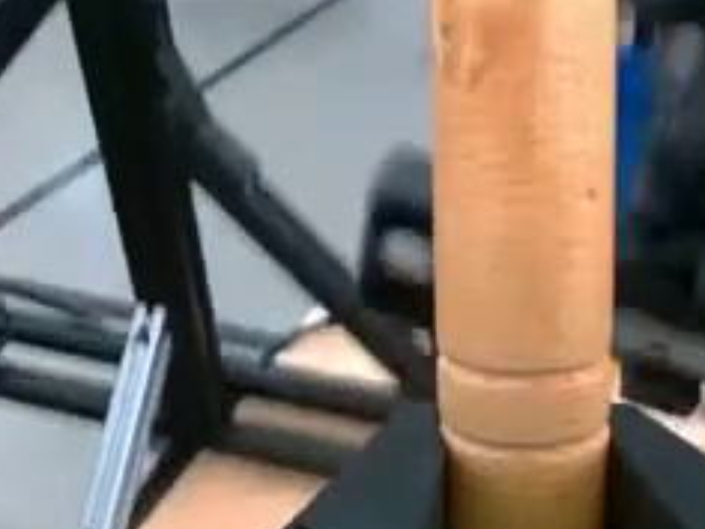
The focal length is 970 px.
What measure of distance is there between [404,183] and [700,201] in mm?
72

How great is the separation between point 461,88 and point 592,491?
0.041 m

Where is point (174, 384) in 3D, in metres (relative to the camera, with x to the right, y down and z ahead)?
(-0.104, 0.071, 0.583)

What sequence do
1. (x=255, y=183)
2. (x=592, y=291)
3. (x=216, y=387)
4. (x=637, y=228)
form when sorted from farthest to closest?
1. (x=216, y=387)
2. (x=255, y=183)
3. (x=637, y=228)
4. (x=592, y=291)

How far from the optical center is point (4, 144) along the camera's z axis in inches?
131.47

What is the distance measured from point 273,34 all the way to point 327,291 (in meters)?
3.525

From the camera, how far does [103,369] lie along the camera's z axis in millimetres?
715

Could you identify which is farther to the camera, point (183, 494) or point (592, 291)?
point (183, 494)

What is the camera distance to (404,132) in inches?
121.13

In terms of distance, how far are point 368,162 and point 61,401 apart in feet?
7.528

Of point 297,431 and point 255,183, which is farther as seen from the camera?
point 297,431

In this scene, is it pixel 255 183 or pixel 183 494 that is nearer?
pixel 255 183

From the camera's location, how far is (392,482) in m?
0.083

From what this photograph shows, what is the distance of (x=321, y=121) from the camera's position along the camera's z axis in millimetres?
3214

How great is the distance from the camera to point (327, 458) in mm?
598

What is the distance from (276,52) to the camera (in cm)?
379.6

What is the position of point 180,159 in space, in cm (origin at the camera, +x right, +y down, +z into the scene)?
(-8.8, -5.4, 50.8)

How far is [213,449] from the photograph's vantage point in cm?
61.8

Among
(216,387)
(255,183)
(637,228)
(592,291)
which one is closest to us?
(592,291)

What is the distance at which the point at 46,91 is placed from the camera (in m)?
3.773

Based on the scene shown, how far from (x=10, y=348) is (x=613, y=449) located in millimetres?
703

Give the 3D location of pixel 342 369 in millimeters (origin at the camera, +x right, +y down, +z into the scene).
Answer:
(-6, 73, 679)
